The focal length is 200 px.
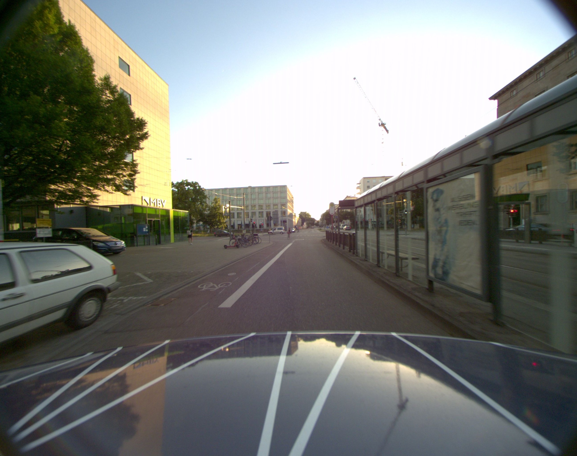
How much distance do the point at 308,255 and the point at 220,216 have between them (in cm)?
5127

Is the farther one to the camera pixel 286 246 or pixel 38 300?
pixel 286 246

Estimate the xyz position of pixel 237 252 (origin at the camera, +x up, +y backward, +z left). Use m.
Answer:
(-1.54, -14.04, 3.60)

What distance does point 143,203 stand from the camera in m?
24.6

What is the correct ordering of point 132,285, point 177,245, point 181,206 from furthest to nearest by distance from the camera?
point 181,206, point 177,245, point 132,285

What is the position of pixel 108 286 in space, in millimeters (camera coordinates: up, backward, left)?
(-1061, -3815, 3415)

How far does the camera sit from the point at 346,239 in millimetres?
11668

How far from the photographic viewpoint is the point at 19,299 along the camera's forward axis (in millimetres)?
2523

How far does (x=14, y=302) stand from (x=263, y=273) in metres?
5.70

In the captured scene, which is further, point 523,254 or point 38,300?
point 523,254

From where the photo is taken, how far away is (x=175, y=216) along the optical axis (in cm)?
2349

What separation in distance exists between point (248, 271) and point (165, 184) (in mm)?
27019

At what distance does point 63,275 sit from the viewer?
374 centimetres

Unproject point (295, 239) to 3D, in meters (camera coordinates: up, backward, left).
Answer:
(-1.29, -27.04, -0.83)

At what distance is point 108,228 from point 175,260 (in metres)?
16.2

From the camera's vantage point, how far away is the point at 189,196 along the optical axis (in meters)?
58.2

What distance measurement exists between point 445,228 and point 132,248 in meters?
21.9

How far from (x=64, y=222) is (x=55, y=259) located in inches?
817

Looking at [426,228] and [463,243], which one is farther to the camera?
[426,228]

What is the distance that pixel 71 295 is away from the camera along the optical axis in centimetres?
311

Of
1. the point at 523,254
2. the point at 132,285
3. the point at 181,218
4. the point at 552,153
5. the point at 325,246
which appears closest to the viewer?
the point at 552,153

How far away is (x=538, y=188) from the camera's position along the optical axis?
25.0 meters

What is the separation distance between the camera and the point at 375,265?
7762 millimetres
